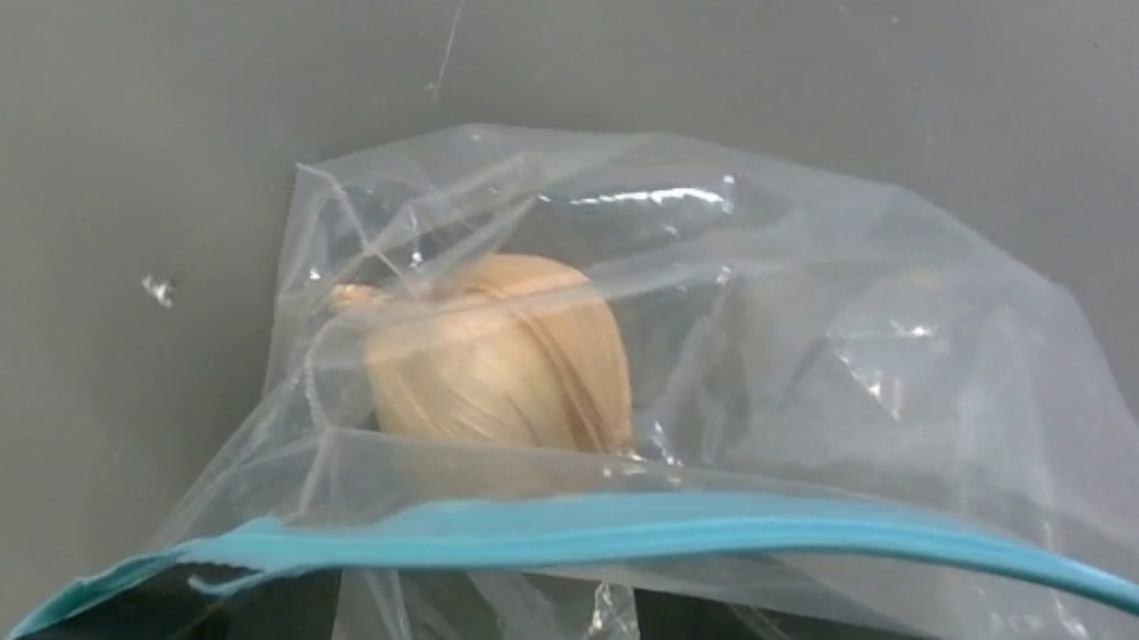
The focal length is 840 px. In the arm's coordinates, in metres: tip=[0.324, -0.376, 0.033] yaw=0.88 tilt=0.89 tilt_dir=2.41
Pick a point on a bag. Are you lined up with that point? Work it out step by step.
Bag: at (878, 433)
Going straight down, the gripper lands at: (481, 480)
Error right in the image ≈ 0.077 m
Error up in the image ≈ 0.008 m
Image right, in the arm's axes = (cos(yaw), sin(yaw)) = (cos(0.88), sin(0.88)) = (0.637, 0.771)
Image up, in the arm's axes = (-sin(yaw), cos(yaw)) = (-0.771, 0.637)
Move = error right · image right + error up · image up = 0.077 · (0.637, 0.771) + 0.008 · (-0.771, 0.637) = (0.043, 0.064) m
Target = tip + move = (0.324, -0.376) + (0.043, 0.064) = (0.367, -0.312) m
Distance to move = √(0.043² + 0.064²) = 0.077 m
Lined up (within 0.02 m)? 0.077 ≥ 0.02, so no
